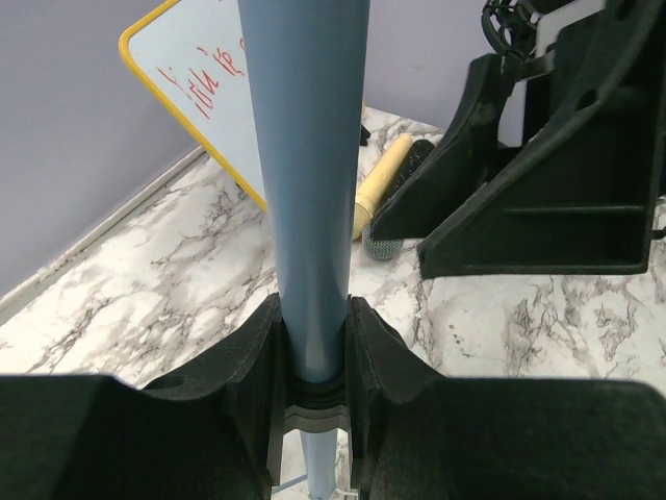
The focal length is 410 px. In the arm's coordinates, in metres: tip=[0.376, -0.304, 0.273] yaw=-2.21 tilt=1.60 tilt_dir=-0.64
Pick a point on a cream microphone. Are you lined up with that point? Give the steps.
Cream microphone: at (381, 188)
Going straight down, the gripper lands at: (321, 481)
Gap right in the image ~ 0.073 m
Gap up in the image ~ 0.341 m
Image right, in the arm's axes = (cos(yaw), sin(yaw)) = (cos(-2.21), sin(-2.21)) = (-0.597, -0.803)
Image up, in the arm's axes = (-sin(yaw), cos(yaw)) = (0.803, -0.597)
Move = gap right * image right + gap up * image up = 0.073 * (-0.597, -0.803) + 0.341 * (0.803, -0.597) = (0.230, -0.262) m
New position = tip + move = (0.376, -0.304) + (0.230, -0.262) = (0.606, -0.566) m
Length of the move = sqrt(0.230**2 + (-0.262)**2) = 0.349 m
Lined up (within 0.02 m)? 0.349 >= 0.02, so no
